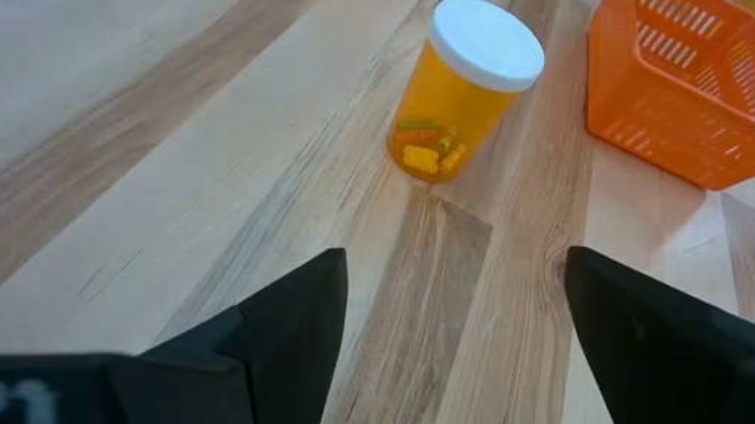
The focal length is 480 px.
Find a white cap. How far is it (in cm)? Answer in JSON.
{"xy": [484, 43], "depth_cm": 16.9}
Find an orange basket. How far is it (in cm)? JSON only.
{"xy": [694, 100], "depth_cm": 23.4}
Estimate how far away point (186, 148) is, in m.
0.18
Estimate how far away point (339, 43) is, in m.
0.25
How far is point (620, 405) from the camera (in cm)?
8.3
